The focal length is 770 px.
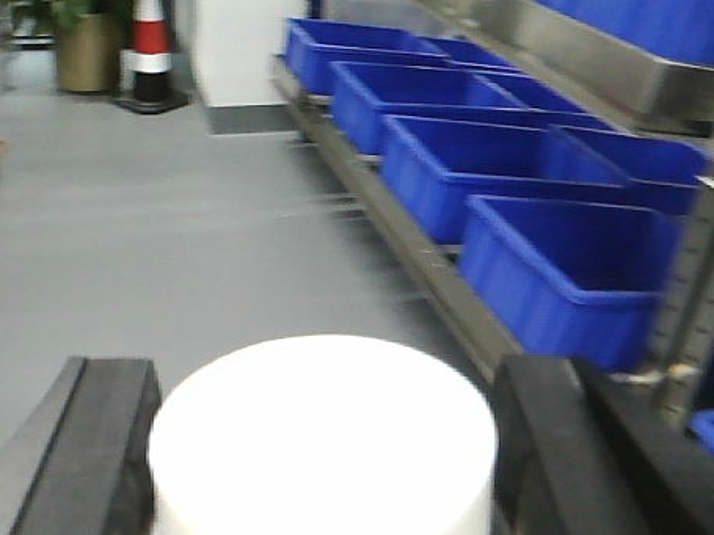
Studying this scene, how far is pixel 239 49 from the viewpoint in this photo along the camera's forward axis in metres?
2.69

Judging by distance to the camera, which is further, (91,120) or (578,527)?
(91,120)

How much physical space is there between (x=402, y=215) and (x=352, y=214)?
25.64 inches

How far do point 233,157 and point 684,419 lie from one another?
1918 mm

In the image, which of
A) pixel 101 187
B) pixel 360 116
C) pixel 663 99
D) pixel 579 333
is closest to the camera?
pixel 663 99

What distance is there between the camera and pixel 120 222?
2.25 m

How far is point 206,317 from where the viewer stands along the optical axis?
1.90 metres

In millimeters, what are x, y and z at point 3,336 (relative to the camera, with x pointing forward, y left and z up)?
(1770, 803, -157)

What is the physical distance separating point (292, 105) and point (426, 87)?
1.438ft

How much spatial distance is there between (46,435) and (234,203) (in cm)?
233.0

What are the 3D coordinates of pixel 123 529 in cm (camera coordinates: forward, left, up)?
(10.1, 2.9, -3.3)

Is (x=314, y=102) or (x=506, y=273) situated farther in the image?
(x=314, y=102)

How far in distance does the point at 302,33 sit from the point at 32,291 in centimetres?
109.8

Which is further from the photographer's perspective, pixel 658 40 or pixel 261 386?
pixel 658 40

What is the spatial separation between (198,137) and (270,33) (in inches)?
18.23

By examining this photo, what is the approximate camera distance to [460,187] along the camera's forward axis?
1.59 m

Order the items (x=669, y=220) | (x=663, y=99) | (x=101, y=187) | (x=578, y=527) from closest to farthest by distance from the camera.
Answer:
(x=578, y=527), (x=663, y=99), (x=669, y=220), (x=101, y=187)

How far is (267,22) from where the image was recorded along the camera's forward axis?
104.55 inches

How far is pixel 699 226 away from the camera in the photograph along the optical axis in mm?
1026

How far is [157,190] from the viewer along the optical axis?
242.8 centimetres

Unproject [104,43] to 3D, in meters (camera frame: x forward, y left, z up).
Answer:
(2.971, 0.991, 0.881)

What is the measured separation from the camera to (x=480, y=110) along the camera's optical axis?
2.01 meters

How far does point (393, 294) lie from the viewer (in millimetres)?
2060
